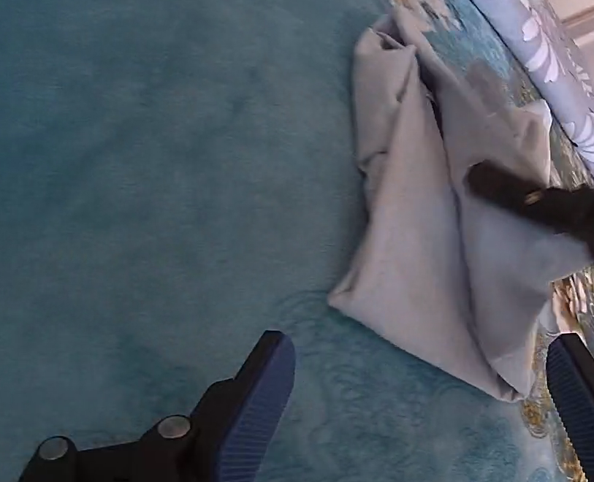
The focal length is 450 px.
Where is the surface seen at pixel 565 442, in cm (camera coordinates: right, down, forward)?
(23.6, 19.6, 33.4)

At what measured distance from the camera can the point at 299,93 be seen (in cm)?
22.9

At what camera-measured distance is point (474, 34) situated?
1.671 ft

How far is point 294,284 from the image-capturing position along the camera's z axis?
0.617 feet

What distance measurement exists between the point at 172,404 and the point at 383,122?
189 mm

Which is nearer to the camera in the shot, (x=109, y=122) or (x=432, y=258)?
(x=109, y=122)

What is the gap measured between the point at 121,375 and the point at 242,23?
0.17 meters

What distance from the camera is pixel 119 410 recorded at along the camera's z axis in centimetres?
12.4

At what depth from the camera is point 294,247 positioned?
0.19 metres

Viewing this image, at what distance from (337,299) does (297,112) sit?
97mm

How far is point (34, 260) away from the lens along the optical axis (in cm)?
11.9

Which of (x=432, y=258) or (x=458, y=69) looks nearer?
(x=432, y=258)

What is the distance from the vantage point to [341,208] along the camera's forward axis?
0.22 metres

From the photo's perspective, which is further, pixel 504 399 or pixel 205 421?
pixel 504 399

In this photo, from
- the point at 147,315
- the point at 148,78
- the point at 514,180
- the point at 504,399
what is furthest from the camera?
the point at 504,399

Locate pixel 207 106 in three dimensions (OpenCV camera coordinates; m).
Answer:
(-0.040, -0.056, 0.184)

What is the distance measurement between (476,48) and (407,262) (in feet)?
1.33

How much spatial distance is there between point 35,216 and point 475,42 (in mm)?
548

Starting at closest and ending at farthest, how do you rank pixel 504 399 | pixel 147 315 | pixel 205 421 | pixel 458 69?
pixel 205 421, pixel 147 315, pixel 504 399, pixel 458 69

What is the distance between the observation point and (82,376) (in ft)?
0.39

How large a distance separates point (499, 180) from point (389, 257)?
6.7 centimetres

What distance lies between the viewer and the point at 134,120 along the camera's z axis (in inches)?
6.17

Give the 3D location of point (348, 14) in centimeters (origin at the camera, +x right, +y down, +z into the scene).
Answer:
(3.1, -16.7, 30.1)
